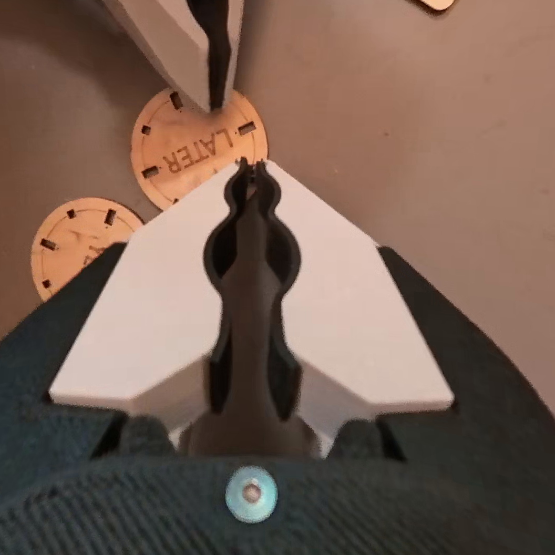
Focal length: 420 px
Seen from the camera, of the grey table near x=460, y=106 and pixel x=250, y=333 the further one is pixel x=250, y=333.
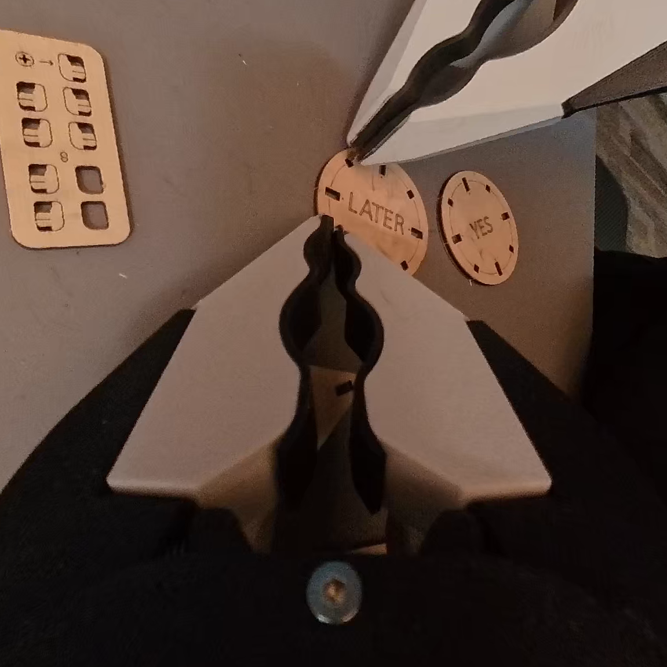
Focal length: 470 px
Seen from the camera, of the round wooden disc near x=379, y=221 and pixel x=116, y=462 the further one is the round wooden disc near x=379, y=221.
